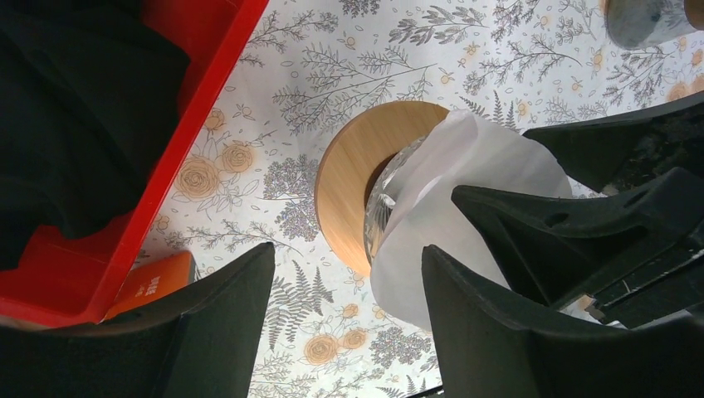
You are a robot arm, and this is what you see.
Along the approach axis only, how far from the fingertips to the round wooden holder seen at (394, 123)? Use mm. 93 mm
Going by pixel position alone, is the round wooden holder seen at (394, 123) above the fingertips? yes
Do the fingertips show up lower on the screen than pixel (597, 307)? no
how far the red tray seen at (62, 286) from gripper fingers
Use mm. 255 mm
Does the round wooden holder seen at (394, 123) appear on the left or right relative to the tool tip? right
